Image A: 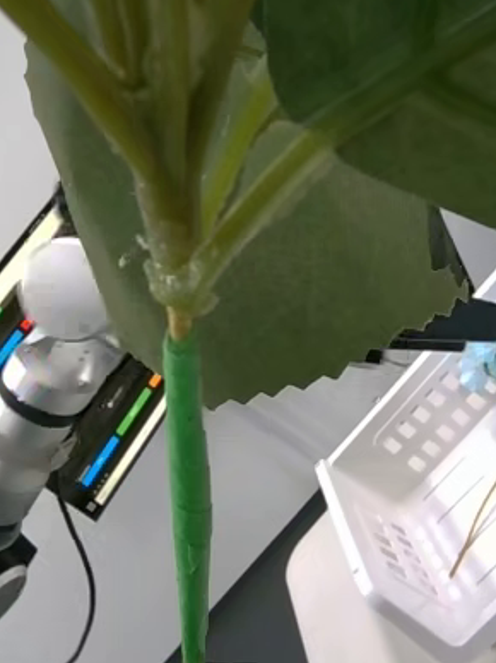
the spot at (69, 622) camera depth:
2.59 metres
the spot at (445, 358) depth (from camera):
0.79 metres
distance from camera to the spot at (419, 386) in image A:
0.80 metres
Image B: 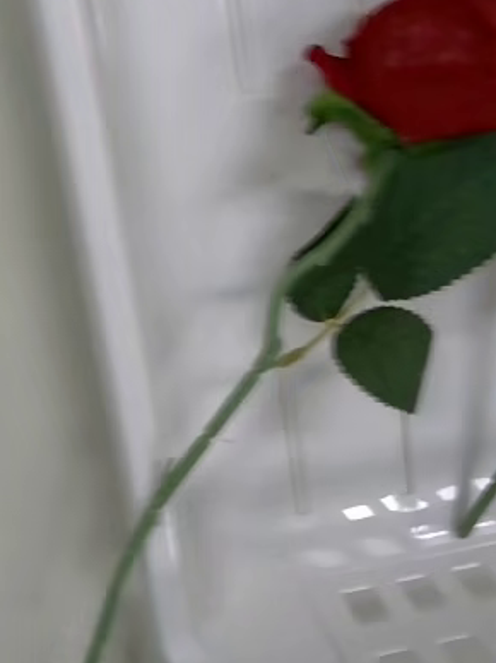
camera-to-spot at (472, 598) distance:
0.28 metres
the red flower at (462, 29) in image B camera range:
0.21 metres
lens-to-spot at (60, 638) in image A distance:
2.61 metres
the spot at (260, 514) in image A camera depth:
2.57 metres
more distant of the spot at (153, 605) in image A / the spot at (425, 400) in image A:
The spot at (153, 605) in image A
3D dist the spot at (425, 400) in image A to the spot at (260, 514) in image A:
1.88 metres
